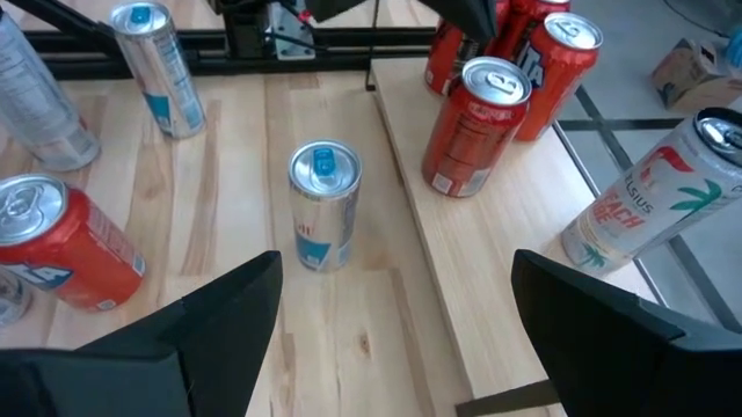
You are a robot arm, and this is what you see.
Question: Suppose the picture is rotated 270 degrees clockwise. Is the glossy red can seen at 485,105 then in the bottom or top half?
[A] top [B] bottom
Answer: [A] top

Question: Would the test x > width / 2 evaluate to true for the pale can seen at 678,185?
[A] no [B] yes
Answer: [B] yes

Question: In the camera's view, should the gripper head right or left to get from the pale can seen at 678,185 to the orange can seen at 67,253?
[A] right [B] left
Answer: [B] left

